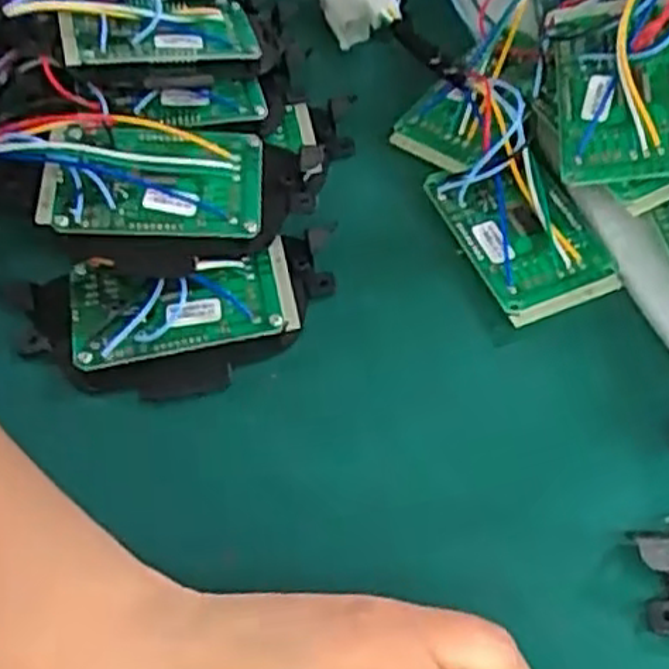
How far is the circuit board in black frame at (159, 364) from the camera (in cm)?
33.5
